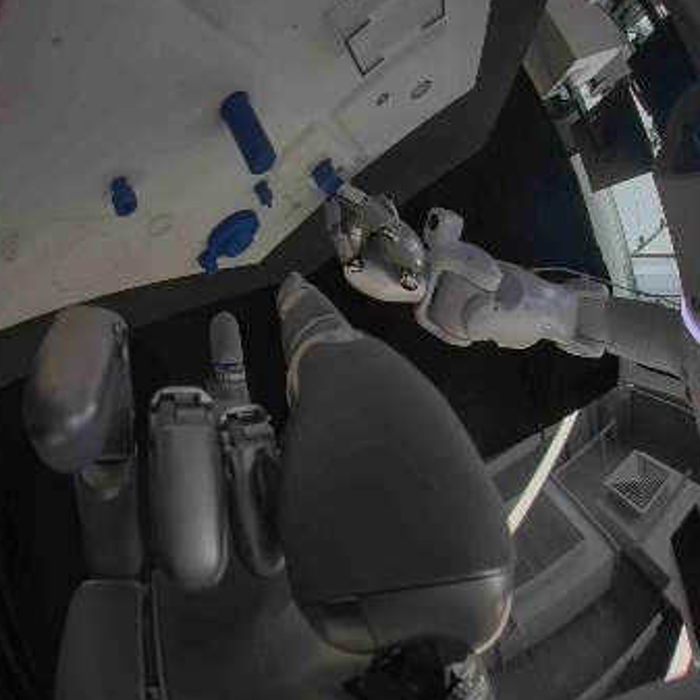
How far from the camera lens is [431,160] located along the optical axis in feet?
1.668

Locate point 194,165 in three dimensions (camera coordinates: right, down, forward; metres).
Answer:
(-0.095, -0.099, 0.146)

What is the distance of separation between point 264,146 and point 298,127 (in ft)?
0.324

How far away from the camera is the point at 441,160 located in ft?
1.804

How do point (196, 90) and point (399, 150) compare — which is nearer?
point (196, 90)

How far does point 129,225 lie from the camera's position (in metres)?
0.158

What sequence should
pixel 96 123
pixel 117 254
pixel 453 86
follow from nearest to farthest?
pixel 96 123, pixel 117 254, pixel 453 86

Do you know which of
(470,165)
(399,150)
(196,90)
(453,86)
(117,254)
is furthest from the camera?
(470,165)

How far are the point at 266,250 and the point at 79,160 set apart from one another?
0.351 m

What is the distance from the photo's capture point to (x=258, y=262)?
1.480 feet

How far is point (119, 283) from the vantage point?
0.673 ft

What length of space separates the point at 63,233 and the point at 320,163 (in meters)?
0.239

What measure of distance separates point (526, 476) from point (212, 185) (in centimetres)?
264.4

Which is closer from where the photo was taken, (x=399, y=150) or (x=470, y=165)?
(x=399, y=150)

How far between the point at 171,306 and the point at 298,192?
0.755 feet

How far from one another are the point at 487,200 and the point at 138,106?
147.5cm

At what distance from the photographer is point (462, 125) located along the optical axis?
1.335 ft

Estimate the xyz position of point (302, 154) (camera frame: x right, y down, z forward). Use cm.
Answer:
(-3.9, -14.5, 23.3)

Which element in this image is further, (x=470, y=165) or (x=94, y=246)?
(x=470, y=165)

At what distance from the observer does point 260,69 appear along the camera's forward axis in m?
0.118

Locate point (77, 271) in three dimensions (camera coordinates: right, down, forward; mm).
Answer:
(-208, -55, 145)

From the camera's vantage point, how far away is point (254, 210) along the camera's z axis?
28.3cm

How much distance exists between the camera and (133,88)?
2.96 inches
